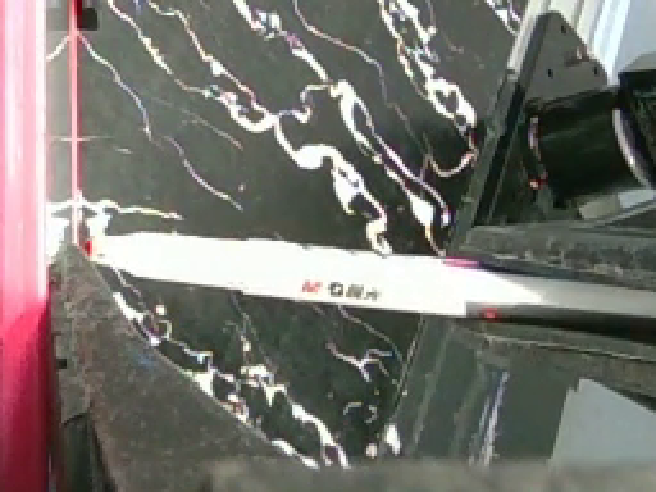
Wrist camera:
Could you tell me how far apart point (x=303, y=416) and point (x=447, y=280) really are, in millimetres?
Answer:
Close to 330 mm.
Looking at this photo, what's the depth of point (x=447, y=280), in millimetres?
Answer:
Somewhere near 214 mm.
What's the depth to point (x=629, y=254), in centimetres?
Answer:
21.2 cm from the camera.
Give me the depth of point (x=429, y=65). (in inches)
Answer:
It's roughly 25.8 in from the lens.
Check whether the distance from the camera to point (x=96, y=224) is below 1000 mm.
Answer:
Yes
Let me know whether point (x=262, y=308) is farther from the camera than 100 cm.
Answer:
No
